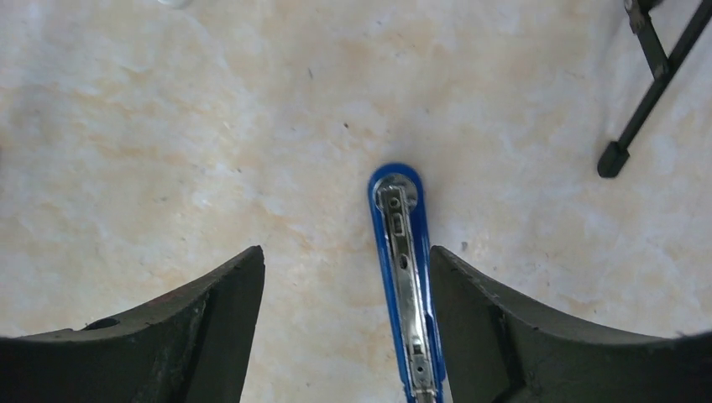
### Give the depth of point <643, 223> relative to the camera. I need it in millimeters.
230 millimeters

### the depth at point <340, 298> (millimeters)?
260 millimeters

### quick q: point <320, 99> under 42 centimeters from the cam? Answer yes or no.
yes

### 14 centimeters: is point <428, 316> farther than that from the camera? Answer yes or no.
yes

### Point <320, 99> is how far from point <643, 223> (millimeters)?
226 millimeters

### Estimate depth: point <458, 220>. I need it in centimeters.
24.5 centimeters

